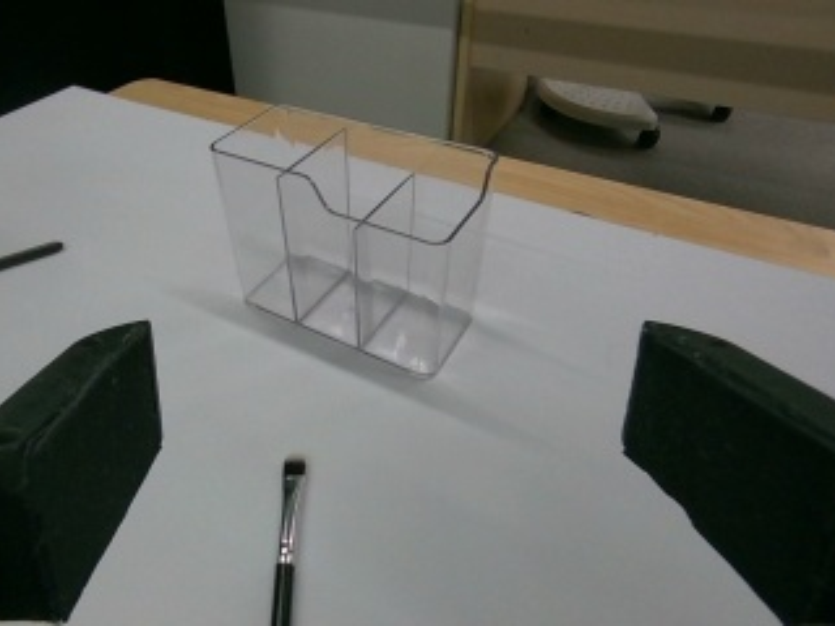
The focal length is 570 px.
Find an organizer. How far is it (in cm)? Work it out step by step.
Pixel: (356, 199)
Opposite edges: (224, 212), (479, 268)
Apparent span = sqrt((479 - 224)^2 + (268 - 212)^2) = 261 px
Actual span: about 13.4 cm
Depth = focal length * actual span / apparent span = 570 * 13.4 / 261 = 29.3 cm
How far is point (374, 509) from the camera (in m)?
0.239
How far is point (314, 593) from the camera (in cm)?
21.4
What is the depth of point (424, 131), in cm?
156.9
